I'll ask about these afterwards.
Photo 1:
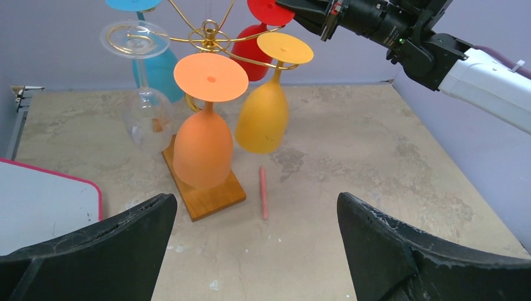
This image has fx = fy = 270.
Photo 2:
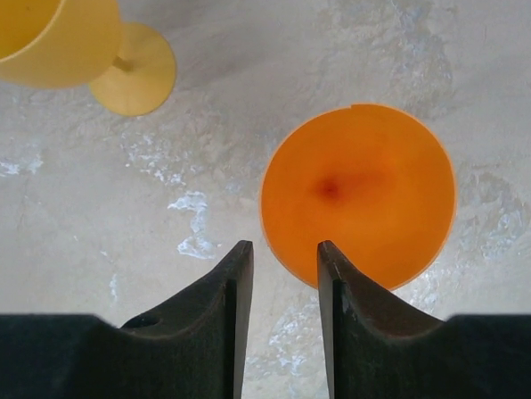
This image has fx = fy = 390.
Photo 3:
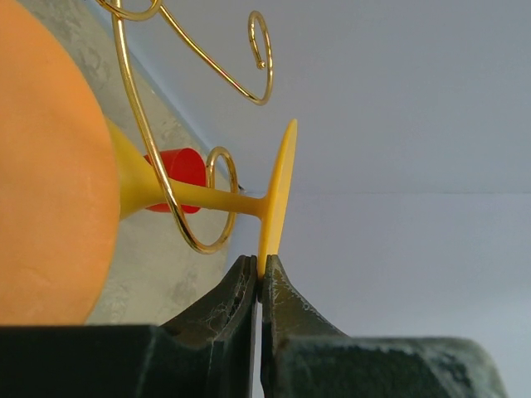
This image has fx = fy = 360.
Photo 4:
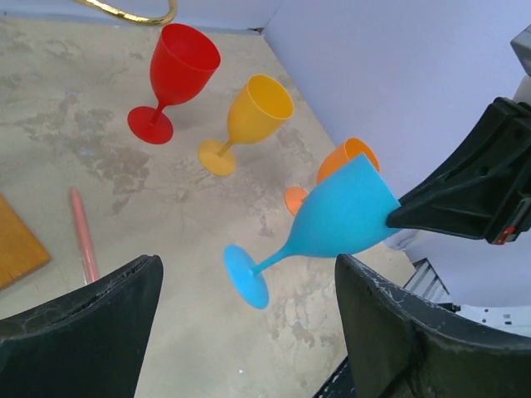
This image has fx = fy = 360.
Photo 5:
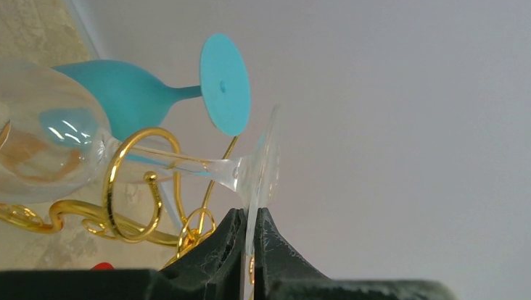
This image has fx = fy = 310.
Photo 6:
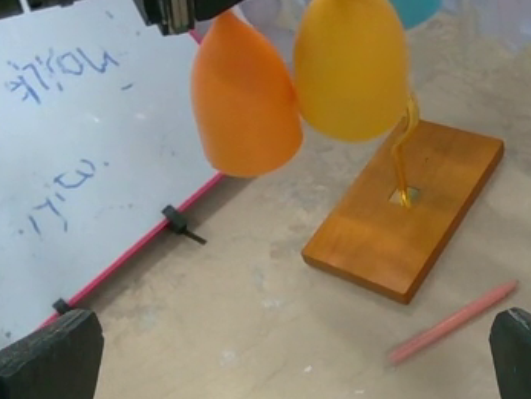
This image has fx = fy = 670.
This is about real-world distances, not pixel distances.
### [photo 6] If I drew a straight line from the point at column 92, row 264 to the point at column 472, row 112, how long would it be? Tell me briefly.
Looks like 45.3 centimeters.

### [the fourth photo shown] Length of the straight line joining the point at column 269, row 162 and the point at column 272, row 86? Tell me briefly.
Roughly 19.3 centimeters in a straight line.

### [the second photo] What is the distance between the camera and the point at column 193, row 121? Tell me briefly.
The depth is 32.8 centimeters.

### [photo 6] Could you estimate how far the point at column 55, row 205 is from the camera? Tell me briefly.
That's 71.3 centimeters.

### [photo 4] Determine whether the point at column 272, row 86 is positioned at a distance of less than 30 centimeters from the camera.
No

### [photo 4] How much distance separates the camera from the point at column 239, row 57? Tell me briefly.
82.3 centimeters or so.

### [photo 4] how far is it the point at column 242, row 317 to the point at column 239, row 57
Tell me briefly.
My estimate is 58.8 centimeters.

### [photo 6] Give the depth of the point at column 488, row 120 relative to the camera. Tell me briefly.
Roughly 73.9 centimeters.

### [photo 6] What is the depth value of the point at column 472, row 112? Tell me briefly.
It's 75.5 centimeters away.

